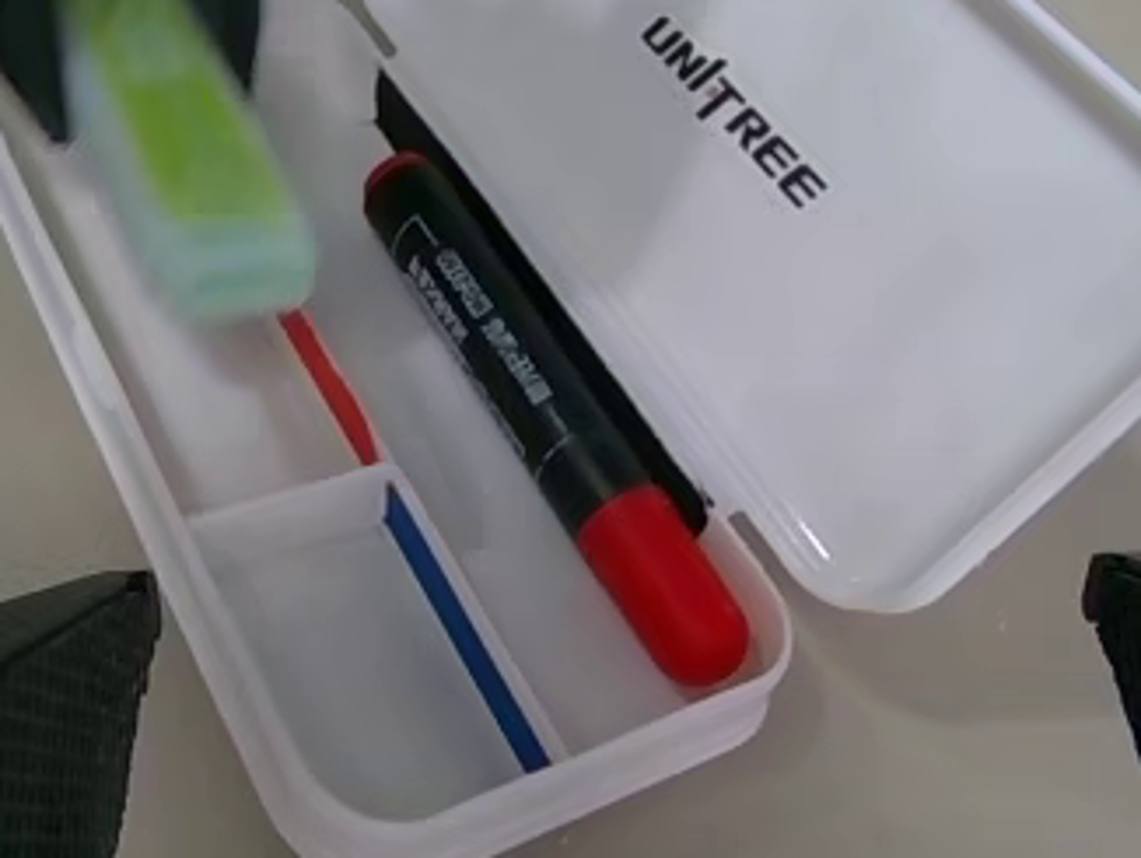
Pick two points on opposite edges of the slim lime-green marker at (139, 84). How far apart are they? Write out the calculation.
True span ≈ 2.6 cm
Endpoints: (70, 119), (214, 47)
Apparent span = √((214 - 70)² + (119 - 47)²) = 161 px
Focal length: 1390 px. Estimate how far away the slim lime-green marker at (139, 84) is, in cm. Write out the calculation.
Distance = focal length × true span / apparent span = 1390 × 2.6 / 161 = 22.4 cm
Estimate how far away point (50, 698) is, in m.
0.081
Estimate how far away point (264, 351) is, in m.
0.272
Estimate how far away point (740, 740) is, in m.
0.236
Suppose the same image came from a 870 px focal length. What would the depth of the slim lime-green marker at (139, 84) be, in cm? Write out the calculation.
Distance = focal length × true span / apparent span = 870 × 2.6 / 161 = 14.0 cm
